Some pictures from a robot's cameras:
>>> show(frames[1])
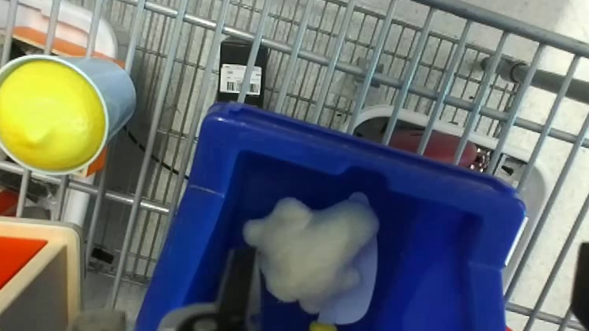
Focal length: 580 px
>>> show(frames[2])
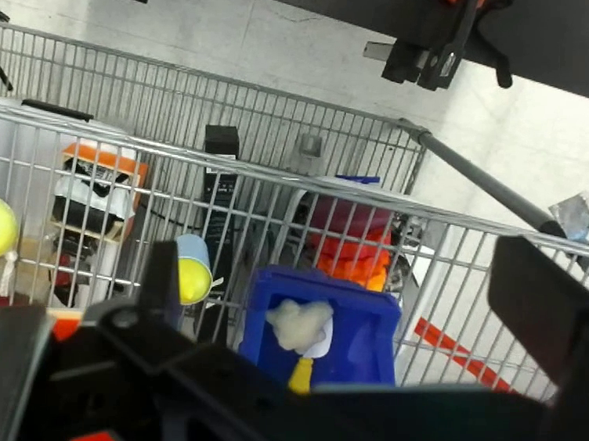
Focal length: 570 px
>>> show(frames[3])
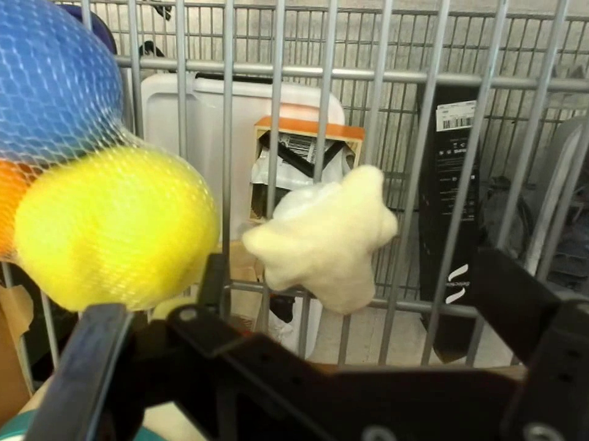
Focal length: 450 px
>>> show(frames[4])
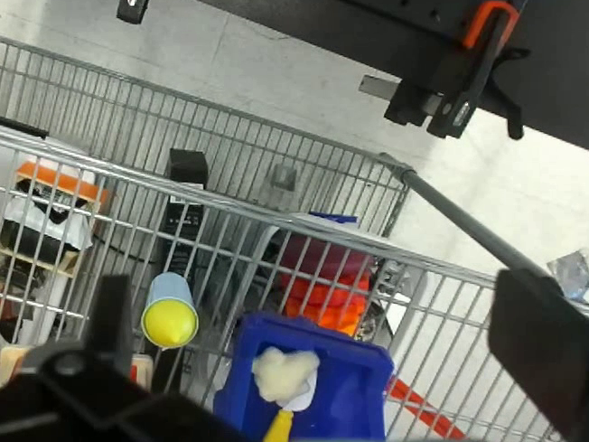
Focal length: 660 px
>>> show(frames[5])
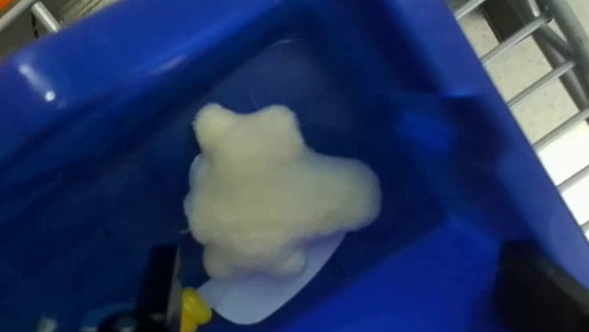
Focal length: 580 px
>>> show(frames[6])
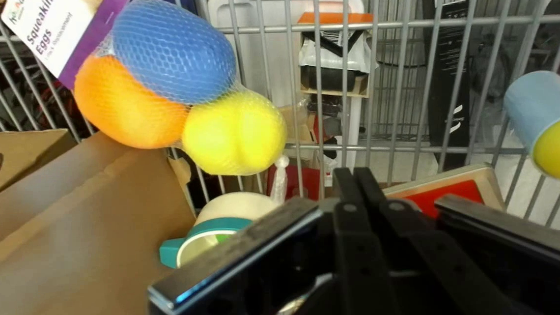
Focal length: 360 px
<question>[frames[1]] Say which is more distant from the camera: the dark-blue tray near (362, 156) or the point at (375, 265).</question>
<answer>the point at (375, 265)</answer>
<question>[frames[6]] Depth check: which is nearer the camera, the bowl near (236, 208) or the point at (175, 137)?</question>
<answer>the point at (175, 137)</answer>
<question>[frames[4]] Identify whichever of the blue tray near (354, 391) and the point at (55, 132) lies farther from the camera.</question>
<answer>the point at (55, 132)</answer>
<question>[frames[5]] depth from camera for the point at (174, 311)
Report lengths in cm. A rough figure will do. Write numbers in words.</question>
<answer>thirteen centimetres</answer>
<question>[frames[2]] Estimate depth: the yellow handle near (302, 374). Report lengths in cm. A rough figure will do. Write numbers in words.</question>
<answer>sixty-three centimetres</answer>
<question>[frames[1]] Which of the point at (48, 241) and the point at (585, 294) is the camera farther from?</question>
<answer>the point at (48, 241)</answer>
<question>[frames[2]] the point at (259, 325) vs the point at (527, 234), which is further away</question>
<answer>the point at (527, 234)</answer>
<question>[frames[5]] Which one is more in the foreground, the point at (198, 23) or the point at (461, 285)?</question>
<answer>the point at (198, 23)</answer>
